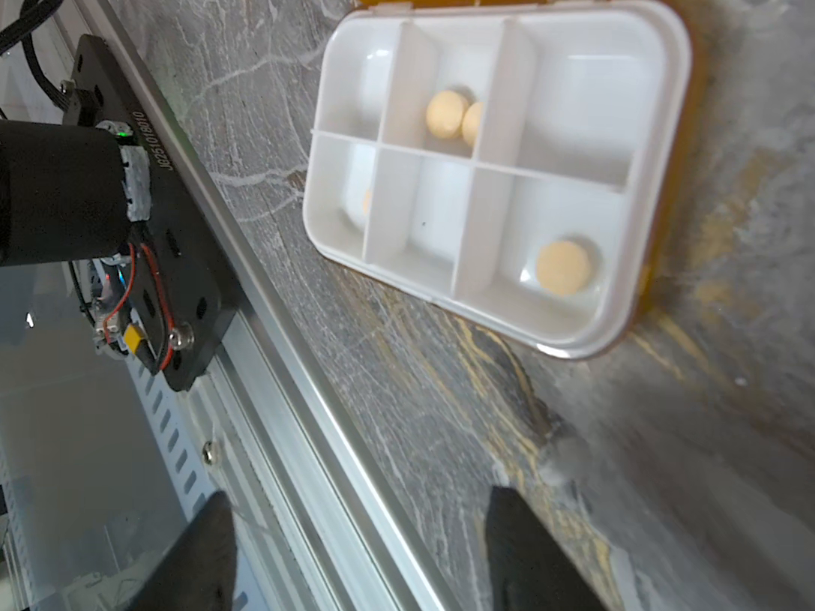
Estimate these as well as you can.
the depth at the white tray @ (578, 73) (inches)?
approx. 4.0 inches
To center the gripper on the white tray @ (578, 73), go left or right?
right
Should the arm shift up or down, in the image from its camera, to be aimed at the white tray @ (578, 73)?
up
